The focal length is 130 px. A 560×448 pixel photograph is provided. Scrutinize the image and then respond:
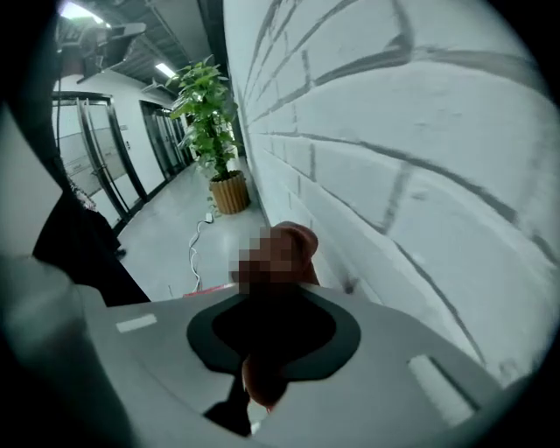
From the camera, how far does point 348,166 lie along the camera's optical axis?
0.108m

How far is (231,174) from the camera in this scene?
134.7 centimetres

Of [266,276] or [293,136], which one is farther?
[293,136]

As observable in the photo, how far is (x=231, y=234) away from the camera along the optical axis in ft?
3.612

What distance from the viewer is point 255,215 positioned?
125.8 cm

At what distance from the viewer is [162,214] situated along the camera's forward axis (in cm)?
162.0

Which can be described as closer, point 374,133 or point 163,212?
point 374,133

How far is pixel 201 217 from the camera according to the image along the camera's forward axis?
4.527 feet

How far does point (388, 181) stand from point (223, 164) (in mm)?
1321

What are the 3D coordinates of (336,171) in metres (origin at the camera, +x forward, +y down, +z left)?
(0.127, -0.052, -0.058)

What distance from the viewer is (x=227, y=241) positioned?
1.050m

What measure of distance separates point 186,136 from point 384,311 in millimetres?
1282

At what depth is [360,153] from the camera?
0.291ft

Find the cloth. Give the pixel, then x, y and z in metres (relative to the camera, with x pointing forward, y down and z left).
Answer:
[284,254], at (0.104, 0.026, -0.003)

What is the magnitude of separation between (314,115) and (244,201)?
1.306 meters

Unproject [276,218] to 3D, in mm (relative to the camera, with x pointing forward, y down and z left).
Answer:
(596, -15, 17)

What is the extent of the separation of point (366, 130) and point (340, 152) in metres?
0.036

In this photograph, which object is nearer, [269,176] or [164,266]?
[269,176]
